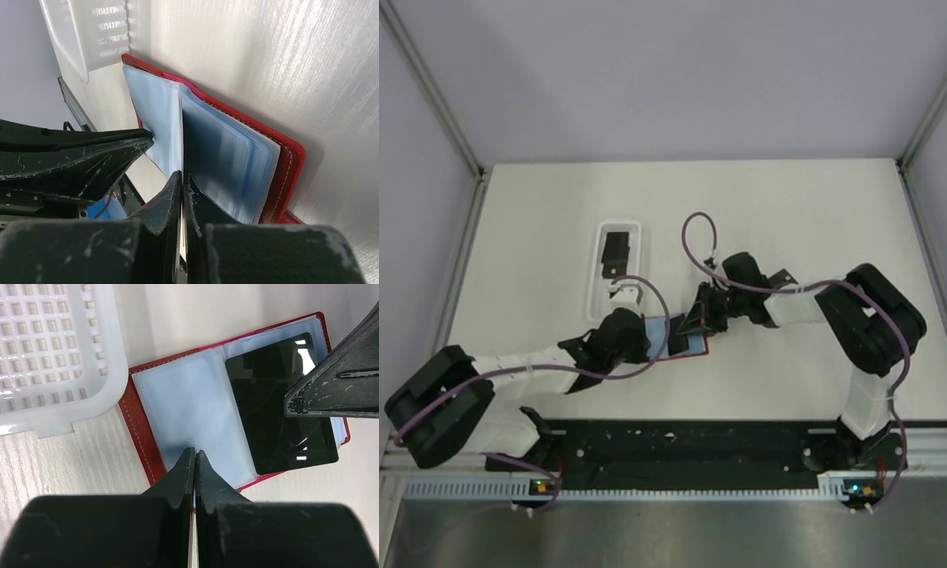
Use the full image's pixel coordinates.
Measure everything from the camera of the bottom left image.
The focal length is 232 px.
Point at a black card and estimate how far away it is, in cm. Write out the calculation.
Position in the image: (272, 402)
Endpoints: (267, 345), (295, 469)
Apparent span = √((295 − 267)² + (469 − 345)²) = 127 px
Real span ≈ 9.3 cm
Depth = focal length × real span / apparent span = 232 × 9.3 / 127 = 17.0 cm
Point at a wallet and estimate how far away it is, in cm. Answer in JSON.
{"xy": [135, 433], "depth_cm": 14.6}
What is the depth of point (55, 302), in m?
0.125
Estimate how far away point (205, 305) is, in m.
0.152
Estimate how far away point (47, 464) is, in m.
0.134
